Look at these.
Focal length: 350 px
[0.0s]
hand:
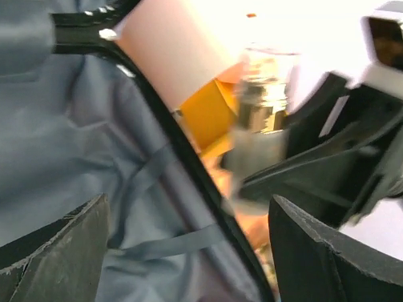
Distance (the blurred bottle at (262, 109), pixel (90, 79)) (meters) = 0.275
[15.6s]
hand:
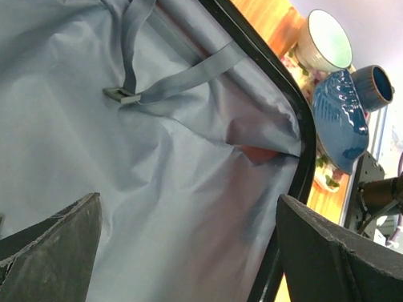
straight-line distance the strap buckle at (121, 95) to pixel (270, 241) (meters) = 0.213
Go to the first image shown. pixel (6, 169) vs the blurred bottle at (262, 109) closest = blurred bottle at (262, 109)
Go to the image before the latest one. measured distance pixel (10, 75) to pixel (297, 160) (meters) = 0.281
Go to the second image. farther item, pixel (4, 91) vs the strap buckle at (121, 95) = strap buckle at (121, 95)
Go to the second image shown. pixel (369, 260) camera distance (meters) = 0.081
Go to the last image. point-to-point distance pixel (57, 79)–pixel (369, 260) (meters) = 0.311
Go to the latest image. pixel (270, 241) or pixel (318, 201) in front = pixel (270, 241)
